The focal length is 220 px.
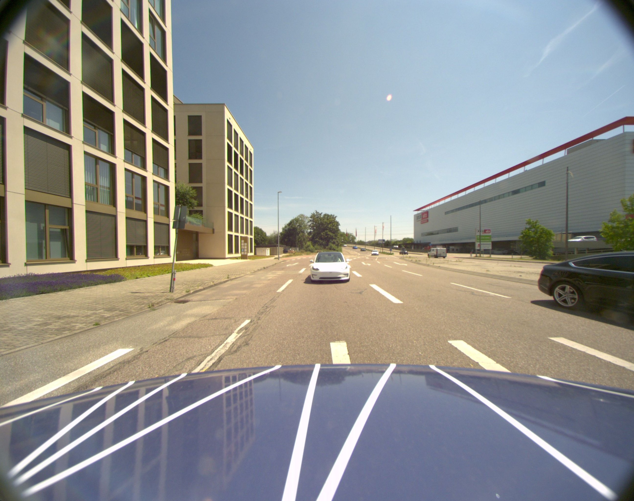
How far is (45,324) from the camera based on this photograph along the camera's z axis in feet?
18.2

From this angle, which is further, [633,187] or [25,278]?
[633,187]

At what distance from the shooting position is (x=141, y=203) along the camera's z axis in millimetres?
21467

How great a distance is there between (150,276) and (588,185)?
296ft

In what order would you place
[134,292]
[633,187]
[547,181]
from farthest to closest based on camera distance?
[547,181], [633,187], [134,292]

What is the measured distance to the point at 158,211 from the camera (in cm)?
1954

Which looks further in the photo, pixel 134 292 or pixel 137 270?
pixel 137 270

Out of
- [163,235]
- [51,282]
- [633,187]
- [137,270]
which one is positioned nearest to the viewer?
[51,282]

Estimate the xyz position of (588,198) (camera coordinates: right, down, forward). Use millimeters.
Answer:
(67514, -13668, 55633)

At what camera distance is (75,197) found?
12.7 m

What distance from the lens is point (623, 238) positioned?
24.5 m

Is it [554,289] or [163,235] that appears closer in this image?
[554,289]

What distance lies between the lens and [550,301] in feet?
18.4

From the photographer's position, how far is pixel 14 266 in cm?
1015

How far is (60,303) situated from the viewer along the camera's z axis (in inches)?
291

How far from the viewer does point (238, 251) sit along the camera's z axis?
38.7m

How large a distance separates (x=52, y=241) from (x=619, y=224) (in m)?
48.9

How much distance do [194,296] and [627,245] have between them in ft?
137

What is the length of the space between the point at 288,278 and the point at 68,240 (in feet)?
41.3

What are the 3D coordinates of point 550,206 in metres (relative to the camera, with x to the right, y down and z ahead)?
(68.03, -13.57, 65.18)

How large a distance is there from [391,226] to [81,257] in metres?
63.7

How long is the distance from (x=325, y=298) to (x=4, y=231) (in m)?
14.6

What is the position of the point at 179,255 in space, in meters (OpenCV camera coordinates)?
(-17.80, 0.25, 28.48)
